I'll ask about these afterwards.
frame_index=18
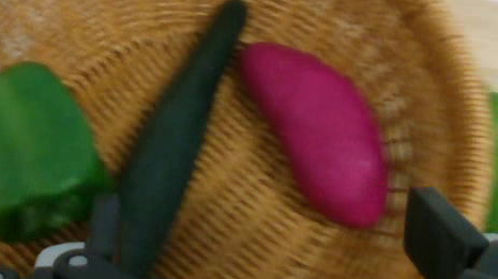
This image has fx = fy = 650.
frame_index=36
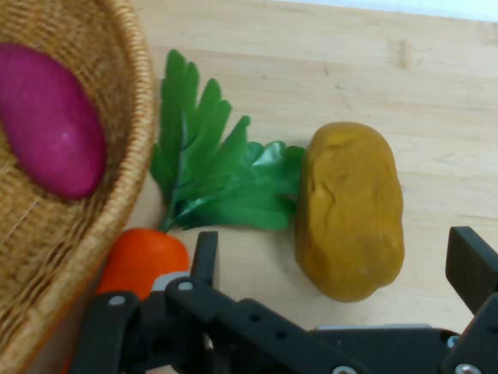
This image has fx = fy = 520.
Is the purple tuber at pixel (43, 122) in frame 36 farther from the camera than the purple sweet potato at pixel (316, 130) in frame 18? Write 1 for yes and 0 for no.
0

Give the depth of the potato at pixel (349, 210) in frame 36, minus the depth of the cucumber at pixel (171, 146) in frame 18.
-0.071 metres

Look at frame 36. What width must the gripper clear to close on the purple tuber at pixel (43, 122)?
0.044 metres

